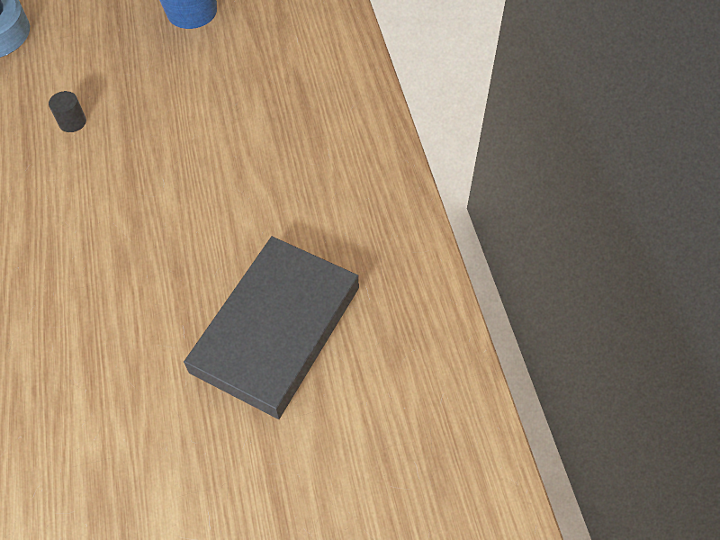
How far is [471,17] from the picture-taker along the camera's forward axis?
2195mm

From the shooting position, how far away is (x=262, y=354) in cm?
65.7

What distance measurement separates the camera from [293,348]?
0.659 metres

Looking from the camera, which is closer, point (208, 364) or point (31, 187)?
point (208, 364)

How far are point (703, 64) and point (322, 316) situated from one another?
0.487 metres

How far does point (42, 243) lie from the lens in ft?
2.447

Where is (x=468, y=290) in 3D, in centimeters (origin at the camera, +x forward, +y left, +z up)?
(71.6, -9.8, -1.8)

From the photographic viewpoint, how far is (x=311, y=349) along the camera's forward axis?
0.659 m

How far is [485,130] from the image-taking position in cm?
159.6

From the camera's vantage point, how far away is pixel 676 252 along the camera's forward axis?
95.3 cm

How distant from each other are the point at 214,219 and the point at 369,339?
19.6cm

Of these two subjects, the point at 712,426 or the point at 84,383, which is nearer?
the point at 84,383

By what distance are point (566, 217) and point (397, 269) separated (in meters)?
0.624

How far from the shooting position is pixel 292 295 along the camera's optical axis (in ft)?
2.249

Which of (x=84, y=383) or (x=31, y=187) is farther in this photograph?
(x=31, y=187)

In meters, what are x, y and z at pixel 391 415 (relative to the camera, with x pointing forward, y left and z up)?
(0.655, -0.026, -0.121)

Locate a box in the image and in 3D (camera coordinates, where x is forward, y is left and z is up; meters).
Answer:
(273,327), at (0.670, 0.074, -0.048)

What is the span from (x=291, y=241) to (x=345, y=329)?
10.7 centimetres
